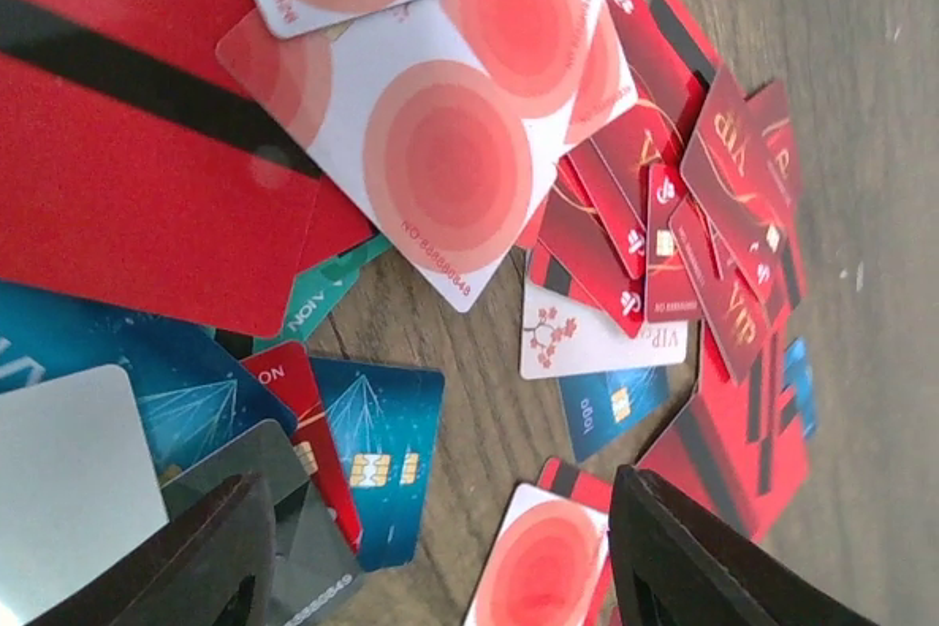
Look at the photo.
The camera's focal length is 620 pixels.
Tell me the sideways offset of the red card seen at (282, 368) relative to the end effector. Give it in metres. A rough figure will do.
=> Left by 0.04 m.
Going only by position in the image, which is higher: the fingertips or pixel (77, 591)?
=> The fingertips.
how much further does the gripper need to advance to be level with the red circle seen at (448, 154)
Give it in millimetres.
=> 87 mm.
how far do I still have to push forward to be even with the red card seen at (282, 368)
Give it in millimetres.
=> 45 mm.
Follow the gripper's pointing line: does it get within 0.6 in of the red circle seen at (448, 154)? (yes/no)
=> No.
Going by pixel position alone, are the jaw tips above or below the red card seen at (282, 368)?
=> Below.
